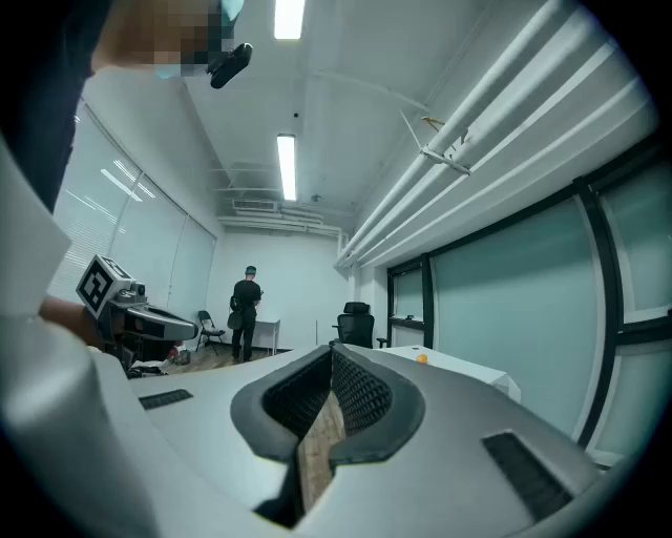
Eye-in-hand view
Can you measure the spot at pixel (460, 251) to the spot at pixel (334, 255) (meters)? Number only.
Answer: 2.79
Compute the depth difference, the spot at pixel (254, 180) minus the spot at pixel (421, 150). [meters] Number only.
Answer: 2.08
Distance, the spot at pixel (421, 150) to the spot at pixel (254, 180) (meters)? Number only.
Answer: 3.15
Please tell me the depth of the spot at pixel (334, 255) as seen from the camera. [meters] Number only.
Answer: 3.87
